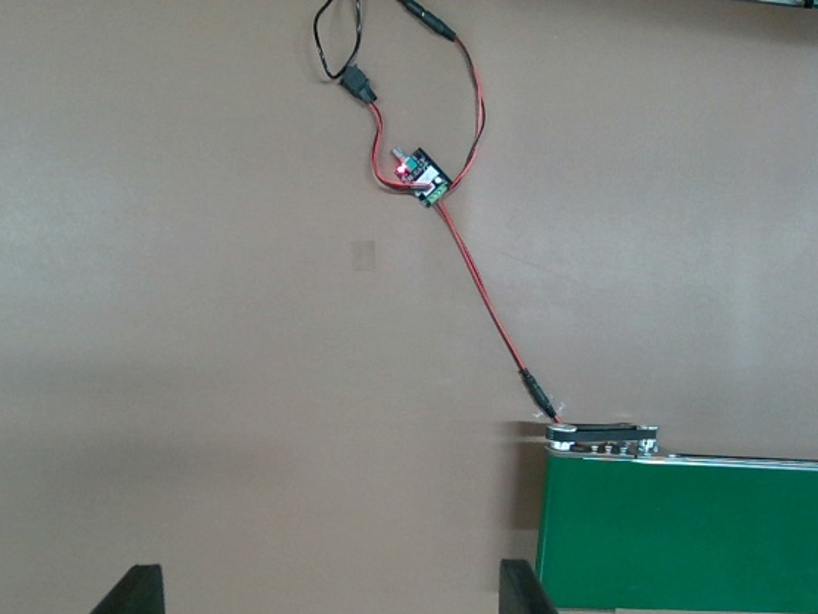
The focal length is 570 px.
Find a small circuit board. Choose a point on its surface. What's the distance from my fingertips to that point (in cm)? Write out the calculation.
Where the fingertips would meet: pixel (335, 575), depth ≈ 16.4 cm
Small circuit board: pixel (417, 168), depth ≈ 55.5 cm
Ahead = object depth − fingertip depth = 55.5 − 16.4 = 39.1 cm
Right of the fingertips ≈ 5.5 cm
Down from the fingertips ≈ -24.9 cm
Straight-line distance = √(ahead² + right² + down²) = √(39.1² + 5.5² + (-24.9)²) = 46.7 cm
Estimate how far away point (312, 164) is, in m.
0.56
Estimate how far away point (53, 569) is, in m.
0.59
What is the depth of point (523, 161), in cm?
56.7
